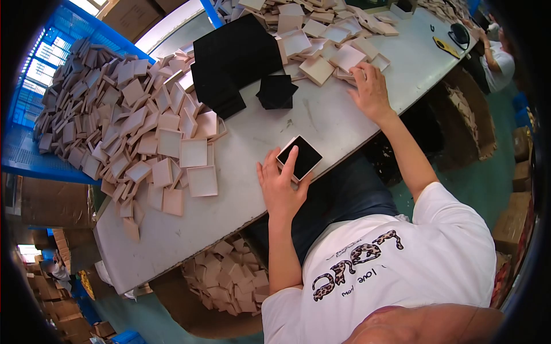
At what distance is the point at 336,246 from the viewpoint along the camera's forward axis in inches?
13.47

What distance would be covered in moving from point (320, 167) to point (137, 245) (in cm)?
68.9

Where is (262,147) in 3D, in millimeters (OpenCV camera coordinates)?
(-33, -62, 436)

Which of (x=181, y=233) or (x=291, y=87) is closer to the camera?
(x=291, y=87)

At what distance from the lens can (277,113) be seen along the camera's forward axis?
44.0 centimetres

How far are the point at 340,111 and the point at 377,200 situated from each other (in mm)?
273

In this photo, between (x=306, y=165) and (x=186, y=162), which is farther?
(x=186, y=162)

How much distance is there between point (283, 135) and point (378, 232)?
311 millimetres

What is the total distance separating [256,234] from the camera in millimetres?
606

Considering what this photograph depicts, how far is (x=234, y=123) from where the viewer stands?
45.6 cm

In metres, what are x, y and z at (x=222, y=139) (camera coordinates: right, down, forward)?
(-0.143, -0.089, 0.456)

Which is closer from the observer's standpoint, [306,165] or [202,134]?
[306,165]

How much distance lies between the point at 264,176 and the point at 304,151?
4.12 inches

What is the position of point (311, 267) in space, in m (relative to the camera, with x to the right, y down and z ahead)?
(0.075, 0.202, 0.331)

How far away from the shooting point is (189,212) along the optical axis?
1.455 ft

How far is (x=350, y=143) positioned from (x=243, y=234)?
0.481 meters

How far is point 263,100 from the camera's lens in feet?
1.260

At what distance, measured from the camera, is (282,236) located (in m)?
0.370

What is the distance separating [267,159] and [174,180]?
27.3 centimetres

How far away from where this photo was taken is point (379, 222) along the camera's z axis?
0.338 m

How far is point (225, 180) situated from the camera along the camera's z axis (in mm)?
439
